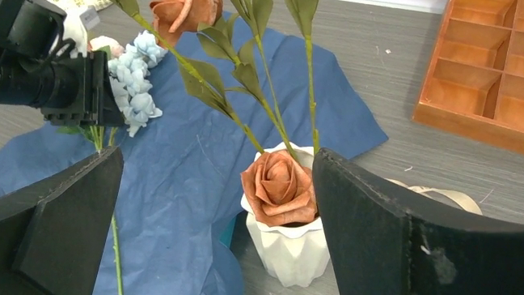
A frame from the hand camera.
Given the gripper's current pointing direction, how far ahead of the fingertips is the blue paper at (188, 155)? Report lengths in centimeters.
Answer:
About 21.7 centimeters
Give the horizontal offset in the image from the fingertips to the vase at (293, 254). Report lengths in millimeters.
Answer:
Right 57 millimeters
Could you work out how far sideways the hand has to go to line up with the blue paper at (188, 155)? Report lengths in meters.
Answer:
Left 0.047 meters
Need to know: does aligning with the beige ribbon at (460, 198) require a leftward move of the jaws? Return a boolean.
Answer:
False
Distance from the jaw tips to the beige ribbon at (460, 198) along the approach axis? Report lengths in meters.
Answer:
About 0.105 meters
